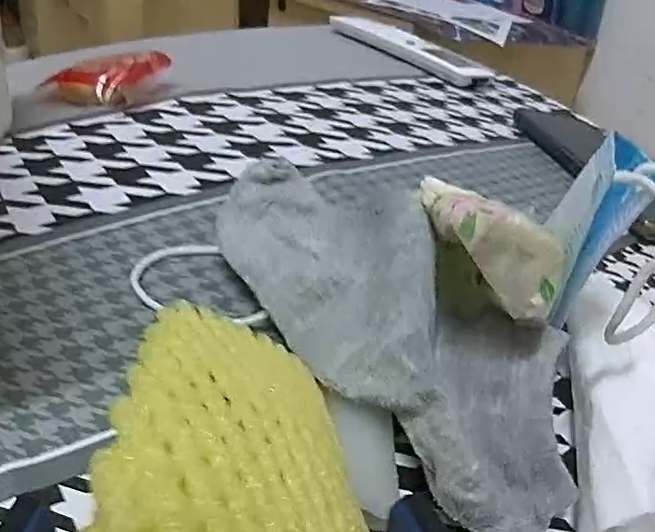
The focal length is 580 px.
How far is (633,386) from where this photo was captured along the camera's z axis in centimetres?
17.5

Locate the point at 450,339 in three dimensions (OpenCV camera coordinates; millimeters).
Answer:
(37, 21, 168)

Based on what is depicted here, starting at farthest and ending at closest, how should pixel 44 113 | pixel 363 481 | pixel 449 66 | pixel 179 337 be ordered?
pixel 449 66
pixel 44 113
pixel 363 481
pixel 179 337

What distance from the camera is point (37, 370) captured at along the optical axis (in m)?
0.16

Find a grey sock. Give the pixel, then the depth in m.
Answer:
[384, 346], 0.155 m

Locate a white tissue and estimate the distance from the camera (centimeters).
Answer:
[636, 449], 15.0 centimeters

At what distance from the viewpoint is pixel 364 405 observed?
6.12 inches

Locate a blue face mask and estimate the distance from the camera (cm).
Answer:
[604, 206], 15.6 cm

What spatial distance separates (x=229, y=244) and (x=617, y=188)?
13.2 cm

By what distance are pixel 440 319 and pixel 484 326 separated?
1.4cm

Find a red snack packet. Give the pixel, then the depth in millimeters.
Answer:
(113,76), 333 millimeters

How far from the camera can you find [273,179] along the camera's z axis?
215 millimetres

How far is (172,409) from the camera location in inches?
3.12

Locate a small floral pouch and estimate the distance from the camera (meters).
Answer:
(496, 253), 0.150 meters

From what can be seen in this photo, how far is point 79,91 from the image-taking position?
0.33 m

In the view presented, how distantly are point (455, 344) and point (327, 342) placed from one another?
3.8cm

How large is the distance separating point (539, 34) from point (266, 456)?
98.3cm

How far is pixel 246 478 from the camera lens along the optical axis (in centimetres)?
7.4

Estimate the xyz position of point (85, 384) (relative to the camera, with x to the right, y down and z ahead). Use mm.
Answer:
(-74, 36, 164)

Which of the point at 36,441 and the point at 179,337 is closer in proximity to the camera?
the point at 179,337

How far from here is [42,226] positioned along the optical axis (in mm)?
228

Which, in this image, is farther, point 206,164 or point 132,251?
point 206,164
